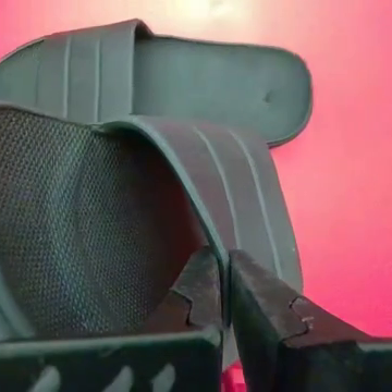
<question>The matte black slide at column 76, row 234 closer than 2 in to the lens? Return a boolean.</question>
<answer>False</answer>
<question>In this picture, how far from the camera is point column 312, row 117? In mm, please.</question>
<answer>283 mm</answer>
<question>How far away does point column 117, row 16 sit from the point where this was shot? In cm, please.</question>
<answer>27.6 cm</answer>
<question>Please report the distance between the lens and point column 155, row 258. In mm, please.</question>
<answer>141 mm</answer>
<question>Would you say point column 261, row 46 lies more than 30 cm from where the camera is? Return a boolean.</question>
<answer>False</answer>
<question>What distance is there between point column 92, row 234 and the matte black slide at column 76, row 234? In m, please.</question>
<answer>0.007 m</answer>
